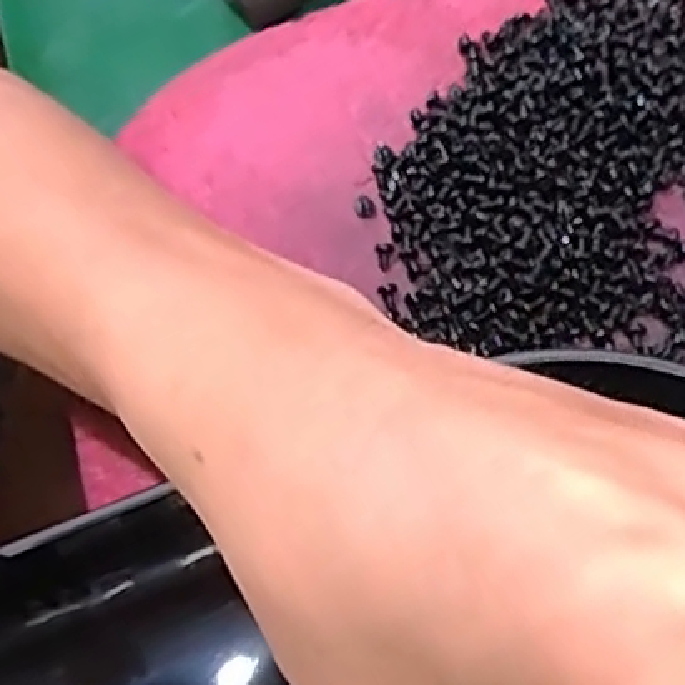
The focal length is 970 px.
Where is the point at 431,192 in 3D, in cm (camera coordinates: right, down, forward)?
(2.3, -3.8, 24.9)

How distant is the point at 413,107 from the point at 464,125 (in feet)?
0.070

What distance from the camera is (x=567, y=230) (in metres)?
0.235

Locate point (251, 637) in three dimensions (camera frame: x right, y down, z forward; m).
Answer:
(-0.020, 0.066, 0.218)

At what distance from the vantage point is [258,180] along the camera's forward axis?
0.267 meters

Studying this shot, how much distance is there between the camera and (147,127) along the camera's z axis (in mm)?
280

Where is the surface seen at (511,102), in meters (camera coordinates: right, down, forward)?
(0.044, -0.062, 0.250)

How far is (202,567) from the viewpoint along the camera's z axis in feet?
0.722

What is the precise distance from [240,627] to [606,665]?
12.8 centimetres

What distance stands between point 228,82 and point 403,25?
51 millimetres

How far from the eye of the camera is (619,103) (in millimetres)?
243

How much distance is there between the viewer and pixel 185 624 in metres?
0.219

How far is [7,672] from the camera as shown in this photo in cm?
21.8

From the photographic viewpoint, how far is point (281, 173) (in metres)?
0.266

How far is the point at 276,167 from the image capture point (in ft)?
0.875
